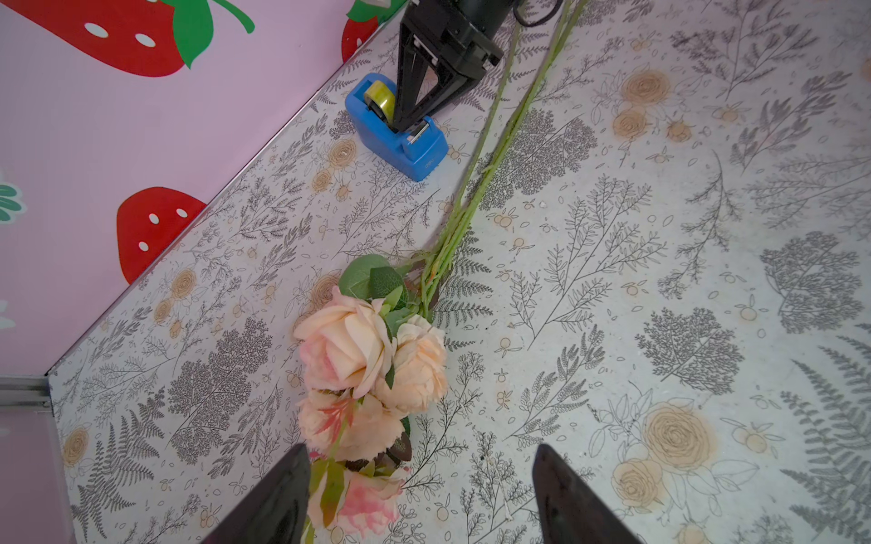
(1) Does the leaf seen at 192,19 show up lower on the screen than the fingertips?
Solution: No.
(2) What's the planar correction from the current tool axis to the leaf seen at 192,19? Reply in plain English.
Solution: That's 239 millimetres to the left and 173 millimetres up.
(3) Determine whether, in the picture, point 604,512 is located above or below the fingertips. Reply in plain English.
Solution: In the picture, point 604,512 is below the fingertips.
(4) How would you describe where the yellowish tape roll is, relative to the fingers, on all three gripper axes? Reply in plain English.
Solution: Shift 45 millimetres to the left, 103 millimetres up and 284 millimetres forward.
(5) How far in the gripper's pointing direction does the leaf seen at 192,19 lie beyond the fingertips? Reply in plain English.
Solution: 332 millimetres forward.
